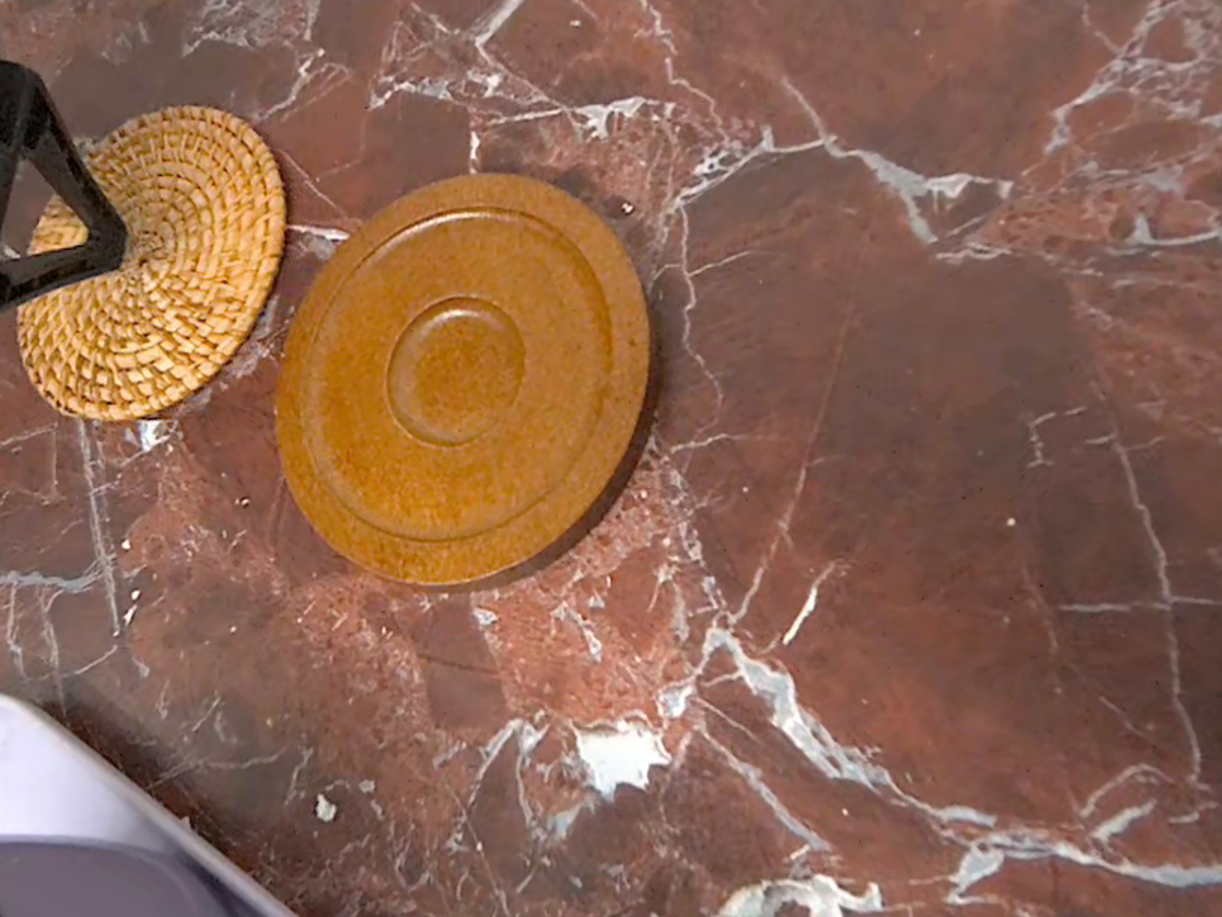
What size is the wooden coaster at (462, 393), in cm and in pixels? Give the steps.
True size ≈ 10.8 cm
Edge pixels: (423, 583), (507, 176)
Size in pixels = √((507 - 423)² + (583 - 176)²) = 416 px
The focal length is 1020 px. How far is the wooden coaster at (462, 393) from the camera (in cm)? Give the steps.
Depth = focal length · true size / size in pixels = 1020 · 10.8 / 416 = 26.5 cm
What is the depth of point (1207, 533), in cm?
20.7
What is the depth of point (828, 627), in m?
0.23
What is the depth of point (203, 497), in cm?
30.4
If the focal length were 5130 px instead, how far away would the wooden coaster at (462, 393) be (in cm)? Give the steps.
Depth = focal length · true size / size in pixels = 5130 · 10.8 / 416 = 133.2 cm
